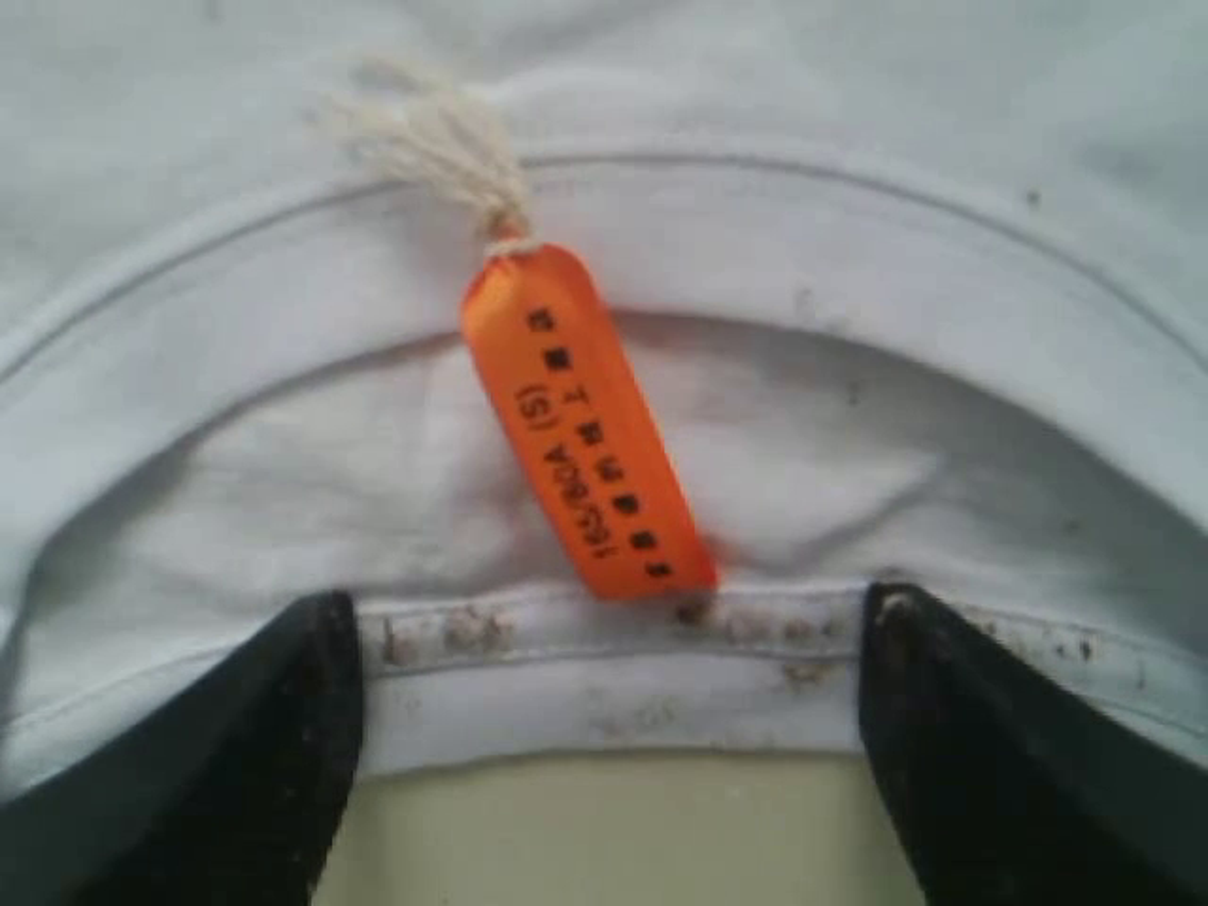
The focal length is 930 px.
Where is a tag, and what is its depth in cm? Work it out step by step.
Position in the image: (555, 372)
Endpoints: (518, 458), (647, 404)
Size in the image = sqrt((647 - 518)^2 + (458 - 404)^2) = 140 px
Real size ≈ 1.6 cm
Depth = focal length * real size / size in the image = 930 * 1.6 / 140 = 10.6 cm
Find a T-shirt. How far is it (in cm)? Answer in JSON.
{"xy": [888, 236], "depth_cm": 10.8}
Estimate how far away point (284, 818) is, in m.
0.095
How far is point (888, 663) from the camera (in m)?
0.110
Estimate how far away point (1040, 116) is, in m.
0.104
